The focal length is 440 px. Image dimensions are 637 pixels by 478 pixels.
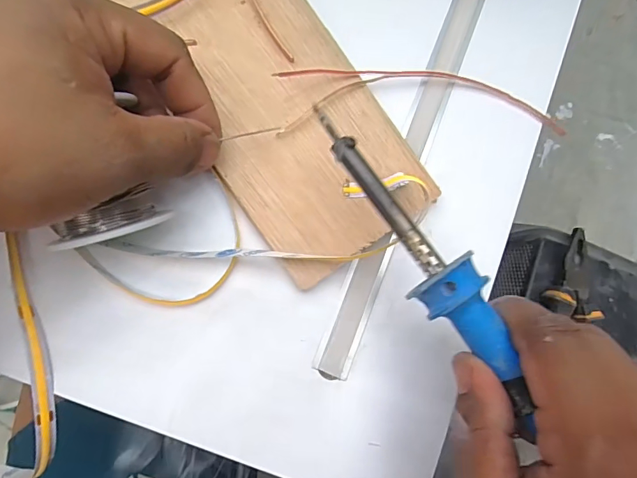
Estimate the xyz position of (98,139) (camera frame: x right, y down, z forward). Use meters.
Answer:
(-0.070, -0.032, 0.140)

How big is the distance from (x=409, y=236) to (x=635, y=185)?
32.61 inches

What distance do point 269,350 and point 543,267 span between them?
0.34m

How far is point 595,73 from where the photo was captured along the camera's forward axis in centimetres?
85.0

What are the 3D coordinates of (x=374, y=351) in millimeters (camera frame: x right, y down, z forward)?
(29, 59, 232)

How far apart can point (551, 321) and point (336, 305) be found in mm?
104

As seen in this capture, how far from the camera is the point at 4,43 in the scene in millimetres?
126

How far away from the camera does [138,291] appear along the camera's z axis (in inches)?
8.31

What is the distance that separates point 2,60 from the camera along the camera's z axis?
0.409ft

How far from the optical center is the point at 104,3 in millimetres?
156

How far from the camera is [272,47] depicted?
0.24 metres

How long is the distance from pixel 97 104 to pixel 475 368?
0.17 metres

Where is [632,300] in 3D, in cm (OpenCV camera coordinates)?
(32.7, 6.3, 45.7)

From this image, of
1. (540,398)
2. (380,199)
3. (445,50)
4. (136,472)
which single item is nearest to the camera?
(540,398)

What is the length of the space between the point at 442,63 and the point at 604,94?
2.469 feet

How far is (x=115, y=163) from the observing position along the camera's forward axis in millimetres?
145

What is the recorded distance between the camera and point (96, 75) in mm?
148

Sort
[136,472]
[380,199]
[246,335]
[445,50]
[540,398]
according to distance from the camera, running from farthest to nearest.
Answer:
[136,472] > [445,50] > [246,335] > [380,199] > [540,398]

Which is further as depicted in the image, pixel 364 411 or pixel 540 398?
pixel 364 411

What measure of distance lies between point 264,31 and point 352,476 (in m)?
0.23

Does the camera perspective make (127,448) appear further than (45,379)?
Yes

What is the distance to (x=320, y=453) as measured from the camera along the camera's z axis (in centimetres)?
21.8

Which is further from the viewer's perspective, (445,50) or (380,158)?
(445,50)
